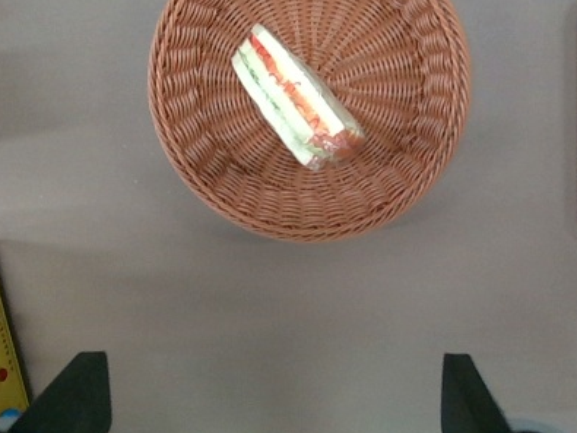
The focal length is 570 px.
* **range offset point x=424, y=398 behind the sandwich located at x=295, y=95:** 0.200m.
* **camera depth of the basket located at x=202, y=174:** 0.549m.
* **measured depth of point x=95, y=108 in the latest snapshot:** 0.583m.
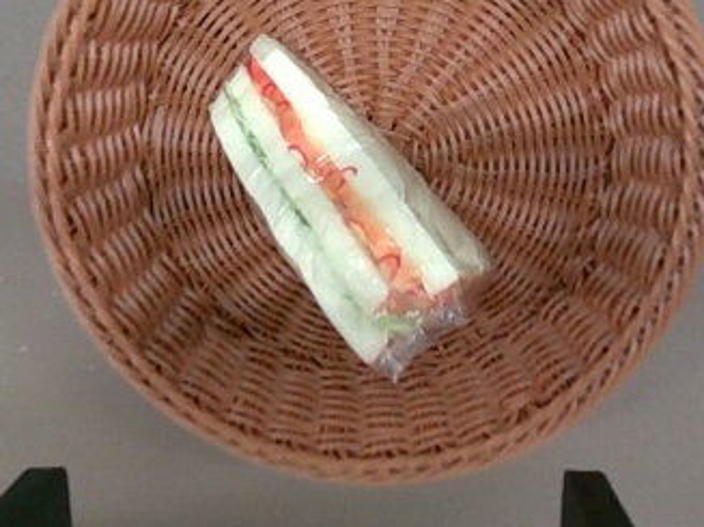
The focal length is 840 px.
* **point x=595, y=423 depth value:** 0.442m.
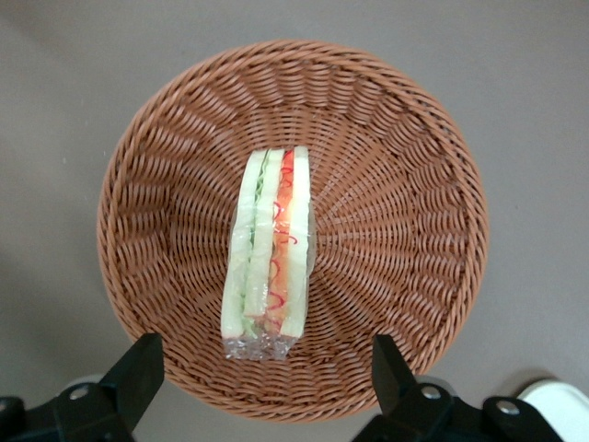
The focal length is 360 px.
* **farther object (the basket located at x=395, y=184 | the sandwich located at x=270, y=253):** The basket.
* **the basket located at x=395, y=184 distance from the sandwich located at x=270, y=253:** 0.138m.
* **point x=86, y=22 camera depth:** 0.294m.
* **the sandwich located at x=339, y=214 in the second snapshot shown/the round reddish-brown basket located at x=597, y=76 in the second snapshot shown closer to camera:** The sandwich.
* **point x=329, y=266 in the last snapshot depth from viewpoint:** 0.309m.
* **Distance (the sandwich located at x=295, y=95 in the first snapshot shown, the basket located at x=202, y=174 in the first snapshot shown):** 0.134m.
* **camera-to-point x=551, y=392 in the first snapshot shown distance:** 0.656m.
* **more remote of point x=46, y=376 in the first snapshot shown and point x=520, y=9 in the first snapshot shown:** Point x=46, y=376 in the first snapshot shown.
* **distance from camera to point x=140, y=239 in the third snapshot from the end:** 0.627m.
